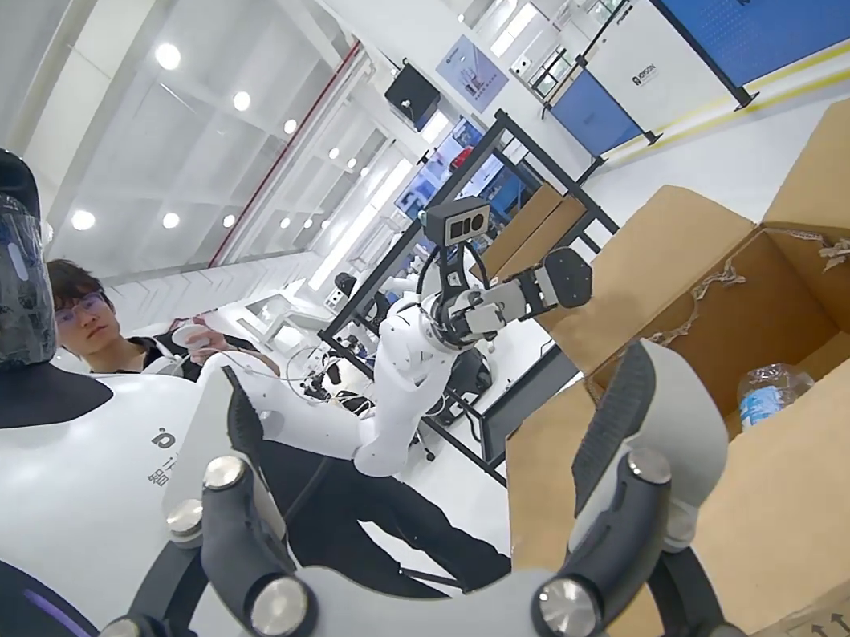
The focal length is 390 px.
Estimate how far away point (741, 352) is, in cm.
41.7
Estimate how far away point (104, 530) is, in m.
0.29
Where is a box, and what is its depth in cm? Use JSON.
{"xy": [847, 490], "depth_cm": 17.9}
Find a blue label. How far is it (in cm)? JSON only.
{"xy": [762, 402], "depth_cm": 35.7}
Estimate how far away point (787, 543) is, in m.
0.18
